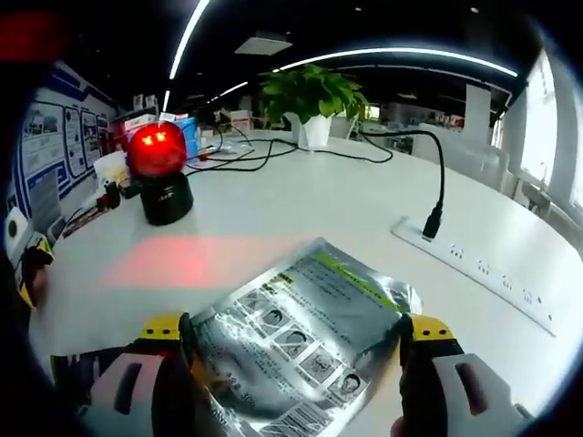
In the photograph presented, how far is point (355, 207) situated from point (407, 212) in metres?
0.078

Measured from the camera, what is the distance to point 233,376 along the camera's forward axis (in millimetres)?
79

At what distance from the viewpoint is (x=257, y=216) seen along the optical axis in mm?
234

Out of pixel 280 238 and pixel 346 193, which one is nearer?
pixel 280 238

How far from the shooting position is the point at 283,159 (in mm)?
476

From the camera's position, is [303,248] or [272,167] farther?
[272,167]

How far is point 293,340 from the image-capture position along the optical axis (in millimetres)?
104

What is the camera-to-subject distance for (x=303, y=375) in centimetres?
8.4

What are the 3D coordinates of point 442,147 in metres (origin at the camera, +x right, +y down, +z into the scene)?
(0.584, -0.327, 0.610)

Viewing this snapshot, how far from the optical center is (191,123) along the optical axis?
0.446 metres

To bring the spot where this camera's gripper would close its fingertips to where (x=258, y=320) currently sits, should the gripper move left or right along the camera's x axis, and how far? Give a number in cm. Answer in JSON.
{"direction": "left", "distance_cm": 4.2}

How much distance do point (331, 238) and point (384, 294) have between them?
84 millimetres

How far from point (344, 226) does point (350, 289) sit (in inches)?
3.60

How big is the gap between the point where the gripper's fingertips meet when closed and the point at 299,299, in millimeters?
15

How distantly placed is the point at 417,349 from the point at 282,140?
783 mm

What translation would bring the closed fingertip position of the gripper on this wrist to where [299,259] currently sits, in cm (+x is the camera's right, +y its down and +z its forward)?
(-1.5, -2.5, 4.0)

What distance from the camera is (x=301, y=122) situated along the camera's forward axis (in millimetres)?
571

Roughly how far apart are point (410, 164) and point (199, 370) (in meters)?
0.643

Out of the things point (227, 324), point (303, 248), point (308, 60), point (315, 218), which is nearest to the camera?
point (227, 324)

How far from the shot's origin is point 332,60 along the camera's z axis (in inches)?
132.34

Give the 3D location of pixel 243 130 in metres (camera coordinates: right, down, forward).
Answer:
(-0.370, -0.583, 1.057)

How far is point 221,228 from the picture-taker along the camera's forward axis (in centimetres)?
20.9

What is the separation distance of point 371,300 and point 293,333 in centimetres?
6.0

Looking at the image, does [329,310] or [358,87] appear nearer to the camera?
[329,310]

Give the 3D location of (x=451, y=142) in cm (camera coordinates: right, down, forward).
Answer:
(61.6, -34.2, 57.4)

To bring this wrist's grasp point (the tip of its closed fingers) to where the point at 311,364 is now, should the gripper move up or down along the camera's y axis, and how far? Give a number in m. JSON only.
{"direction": "down", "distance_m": 0.025}

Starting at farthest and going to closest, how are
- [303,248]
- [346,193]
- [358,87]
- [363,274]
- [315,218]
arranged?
[358,87]
[346,193]
[315,218]
[303,248]
[363,274]
